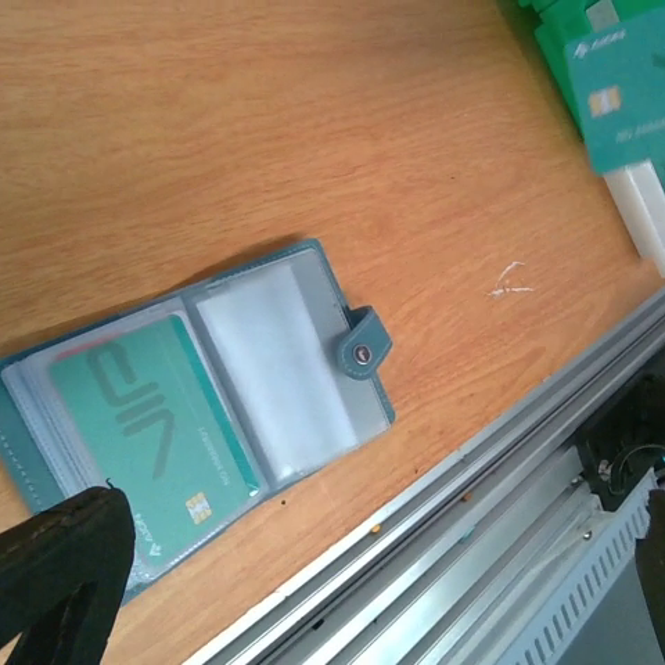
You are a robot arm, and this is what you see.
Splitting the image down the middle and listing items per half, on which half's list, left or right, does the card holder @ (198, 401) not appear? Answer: right
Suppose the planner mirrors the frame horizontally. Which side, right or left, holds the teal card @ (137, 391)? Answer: right
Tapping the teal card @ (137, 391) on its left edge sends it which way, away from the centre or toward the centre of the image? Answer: toward the centre
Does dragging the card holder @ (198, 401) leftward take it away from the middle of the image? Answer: yes
